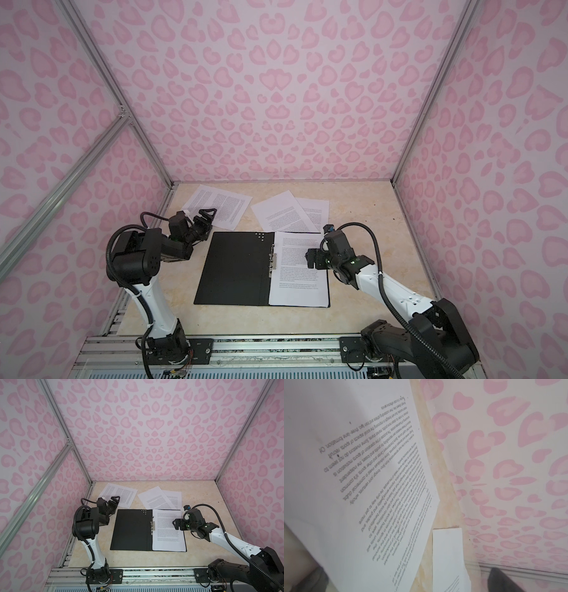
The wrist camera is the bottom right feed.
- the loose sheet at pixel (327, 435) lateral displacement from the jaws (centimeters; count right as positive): -4.9
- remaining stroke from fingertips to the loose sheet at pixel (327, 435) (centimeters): 4.8
